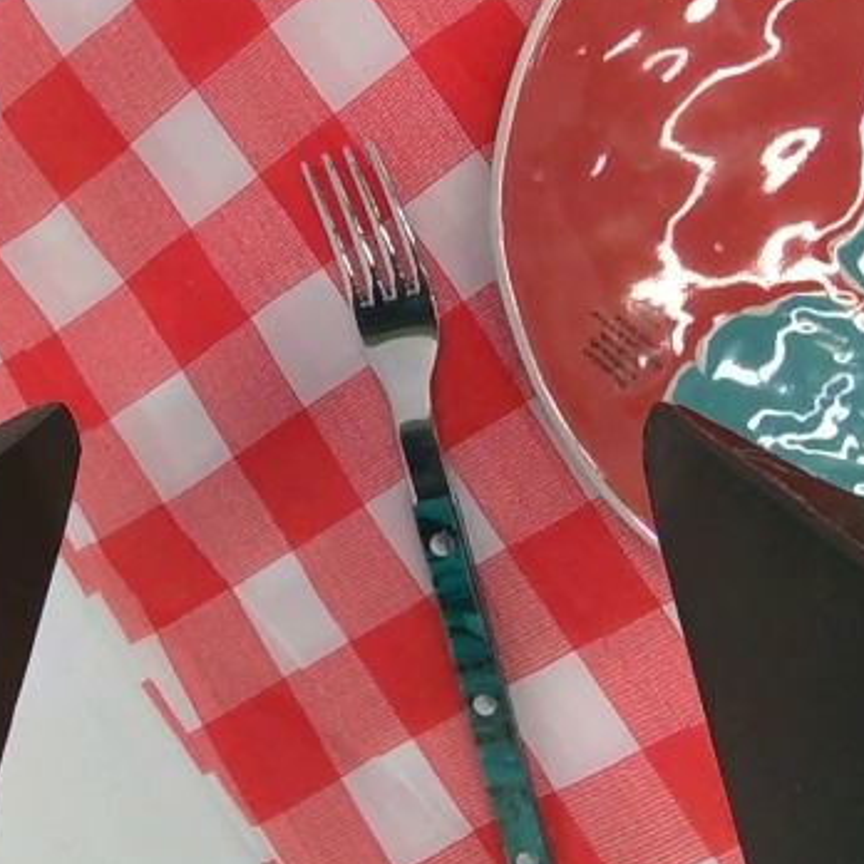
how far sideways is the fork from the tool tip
Right by 5 mm.
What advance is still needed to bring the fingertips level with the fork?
Around 105 mm.
